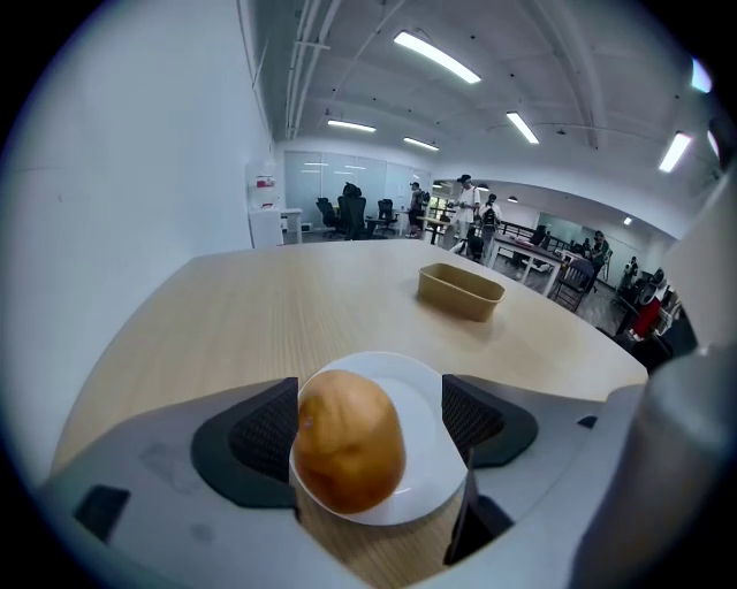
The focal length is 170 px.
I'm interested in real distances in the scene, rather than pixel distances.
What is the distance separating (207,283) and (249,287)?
121 millimetres

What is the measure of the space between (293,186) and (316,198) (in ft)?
2.081

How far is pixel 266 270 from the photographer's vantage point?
14.37 inches

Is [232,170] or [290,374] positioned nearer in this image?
[290,374]

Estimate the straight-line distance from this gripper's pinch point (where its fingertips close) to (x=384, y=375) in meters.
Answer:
0.043

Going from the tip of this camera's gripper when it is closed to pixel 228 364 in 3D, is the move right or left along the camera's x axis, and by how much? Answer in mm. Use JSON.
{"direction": "left", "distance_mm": 155}

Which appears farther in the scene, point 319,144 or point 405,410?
point 319,144

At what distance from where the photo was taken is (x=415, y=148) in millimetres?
4053

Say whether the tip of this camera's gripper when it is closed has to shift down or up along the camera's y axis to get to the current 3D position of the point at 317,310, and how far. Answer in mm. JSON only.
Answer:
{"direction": "up", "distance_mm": 29}

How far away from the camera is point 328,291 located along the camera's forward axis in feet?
0.962

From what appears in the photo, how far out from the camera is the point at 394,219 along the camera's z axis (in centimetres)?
453.9

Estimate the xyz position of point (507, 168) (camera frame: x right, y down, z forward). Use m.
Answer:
(3.242, -2.936, 2.905)

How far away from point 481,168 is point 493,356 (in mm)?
5317

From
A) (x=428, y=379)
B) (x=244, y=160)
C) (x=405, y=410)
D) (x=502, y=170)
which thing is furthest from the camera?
(x=502, y=170)

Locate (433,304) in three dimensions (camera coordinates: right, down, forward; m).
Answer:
(0.106, 0.019, 0.278)

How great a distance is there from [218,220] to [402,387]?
106.1cm

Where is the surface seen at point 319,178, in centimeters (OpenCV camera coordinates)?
(-123.1, -283.2, 376.0)

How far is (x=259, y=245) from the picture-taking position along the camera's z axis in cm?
140.2

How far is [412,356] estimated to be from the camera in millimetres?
177

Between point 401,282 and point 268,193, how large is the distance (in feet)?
5.183

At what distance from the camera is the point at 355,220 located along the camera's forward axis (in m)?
1.884

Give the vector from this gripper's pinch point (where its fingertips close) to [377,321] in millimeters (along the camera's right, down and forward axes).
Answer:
(2, -15, 118)

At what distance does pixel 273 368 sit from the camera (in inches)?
5.93

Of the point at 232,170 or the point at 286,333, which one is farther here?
the point at 232,170

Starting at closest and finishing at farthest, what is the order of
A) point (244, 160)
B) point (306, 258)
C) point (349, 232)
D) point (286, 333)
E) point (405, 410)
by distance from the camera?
point (405, 410)
point (286, 333)
point (306, 258)
point (244, 160)
point (349, 232)

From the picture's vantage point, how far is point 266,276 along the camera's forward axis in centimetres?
33.9

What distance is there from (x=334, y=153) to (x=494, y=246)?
420.1 cm
